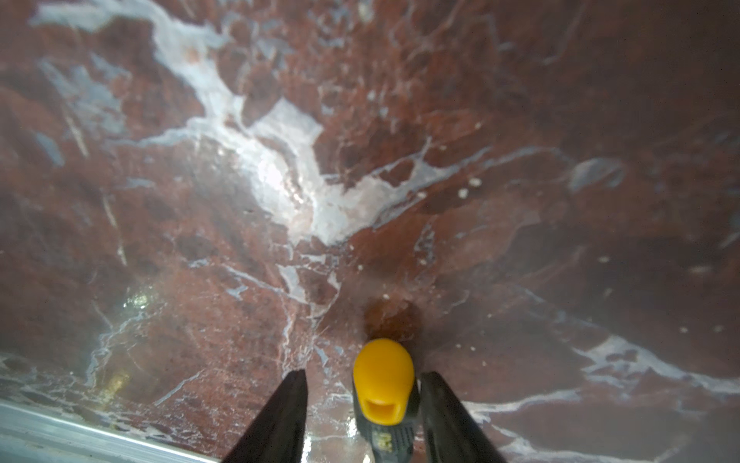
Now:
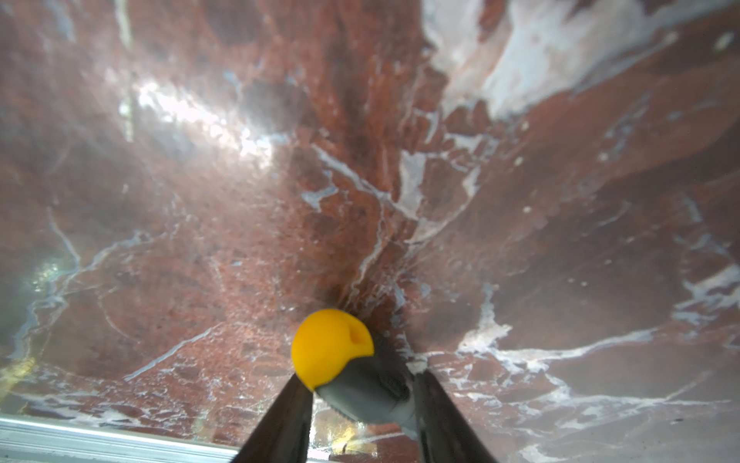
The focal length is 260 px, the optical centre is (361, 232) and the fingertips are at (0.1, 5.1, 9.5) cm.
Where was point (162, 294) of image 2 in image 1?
[163, 349]
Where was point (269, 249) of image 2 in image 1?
[219, 322]
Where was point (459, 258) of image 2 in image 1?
[353, 328]
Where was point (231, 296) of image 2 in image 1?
[205, 351]
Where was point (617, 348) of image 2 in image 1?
[549, 405]
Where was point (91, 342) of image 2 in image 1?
[129, 377]
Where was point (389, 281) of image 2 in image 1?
[308, 343]
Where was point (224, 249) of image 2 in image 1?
[191, 322]
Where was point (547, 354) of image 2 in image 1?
[480, 406]
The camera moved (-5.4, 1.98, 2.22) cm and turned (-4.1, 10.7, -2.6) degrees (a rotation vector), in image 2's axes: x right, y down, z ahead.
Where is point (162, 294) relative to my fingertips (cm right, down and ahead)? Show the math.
In image 1: (163, 349)
Lens distortion: small
Without the rotation = (163, 349) rotated by (4.1, -10.7, 2.6) degrees = (75, 335)
Shift in x = 75 - 162 = -87 px
Pixels from centre = 75 - 361 = -286 px
Depth = (focal length · move right - pixels from centre · move ahead) / shift = (260 · (-5.4) - (-286) · 2.22) / (-87) = (-1404 - (-634.92)) / (-87) = -769.08 / (-87) = 8.8 cm
Right of the camera = (x - centre x) · depth / focal length = (162 - 361) · 8.8 / 260 = -6.7 cm
Down from the camera = (y - centre y) · depth / focal length = (294 - 232) · 8.8 / 260 = 2.1 cm
Offset = (right, down, depth) - fingertips = (-6.7, 2.1, 8.8) - (0.1, 5.1, 9.5) = (-6.8, -3.0, -0.7) cm
Is that point where the fingertips would close? no
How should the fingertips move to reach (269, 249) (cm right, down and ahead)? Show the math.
In image 1: (219, 322)
Lens distortion: small
Without the rotation = (219, 322) rotated by (4.1, -10.7, 2.6) degrees = (148, 304)
Shift in x = 148 - 269 = -121 px
Pixels from centre = 148 - 361 = -213 px
Depth = (focal length · move right - pixels from centre · move ahead) / shift = (260 · (-5.4) - (-213) · 2.22) / (-121) = (-1404 - (-472.86)) / (-121) = -931.14 / (-121) = 7.7 cm
Right of the camera = (x - centre x) · depth / focal length = (269 - 361) · 7.7 / 260 = -2.7 cm
Down from the camera = (y - centre y) · depth / focal length = (249 - 232) · 7.7 / 260 = 0.5 cm
Offset = (right, down, depth) - fingertips = (-2.7, 0.5, 7.7) - (0.1, 5.1, 9.5) = (-2.8, -4.6, -1.8) cm
Is that point where the fingertips would close? no
